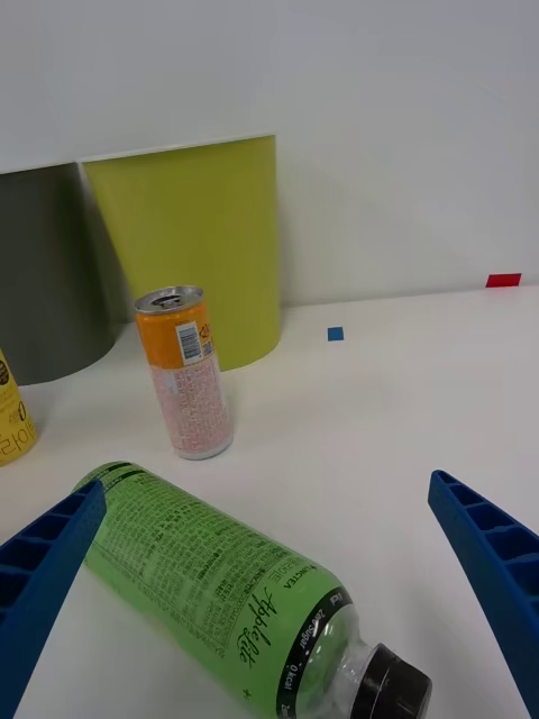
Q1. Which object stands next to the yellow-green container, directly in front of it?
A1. The orange and pink can

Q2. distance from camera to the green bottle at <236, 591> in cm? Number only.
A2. 18.8

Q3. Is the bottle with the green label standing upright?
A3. No

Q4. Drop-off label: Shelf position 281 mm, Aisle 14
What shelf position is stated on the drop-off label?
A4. 281 mm

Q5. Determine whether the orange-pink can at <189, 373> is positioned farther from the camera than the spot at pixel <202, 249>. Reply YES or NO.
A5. NO

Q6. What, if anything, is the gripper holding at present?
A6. Nothing

